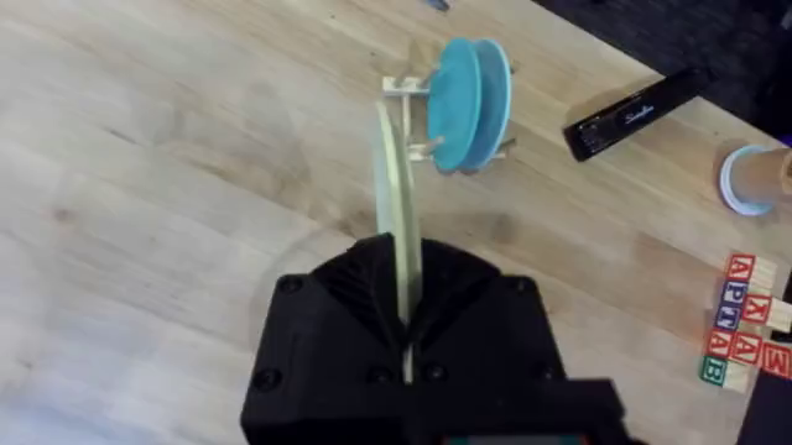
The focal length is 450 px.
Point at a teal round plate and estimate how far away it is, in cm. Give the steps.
Location: (454, 85)
Opposite edges: (454, 38), (454, 169)
Size in the image = 169 - 38 = 131 px
Actual size: about 11.5 cm
Distance from the camera = focal length * actual size / size in the image = 450 * 11.5 / 131 = 39.5 cm
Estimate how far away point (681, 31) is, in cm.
156.3
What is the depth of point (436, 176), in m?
0.468
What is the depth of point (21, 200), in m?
0.394
